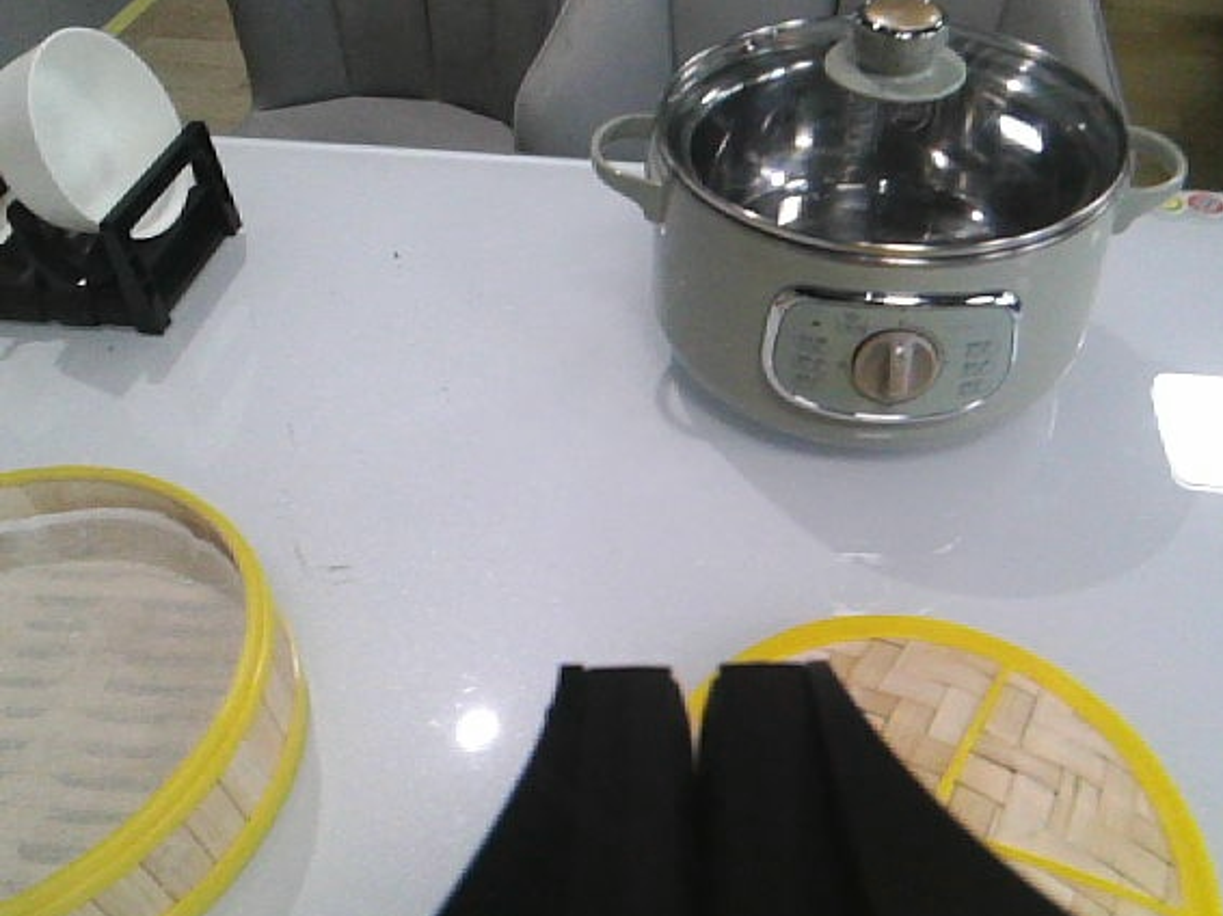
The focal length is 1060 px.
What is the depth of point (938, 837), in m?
0.08
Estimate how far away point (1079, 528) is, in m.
0.55
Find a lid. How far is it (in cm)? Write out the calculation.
Location: (861, 109)
Endpoints: (660, 127), (1124, 127)
Span in the image = 1124 - 660 = 464 px
Physical span ≈ 23.6 cm
Depth = focal length × physical span / span in the image = 1060 × 23.6 / 464 = 53.9 cm
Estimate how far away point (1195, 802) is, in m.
0.45
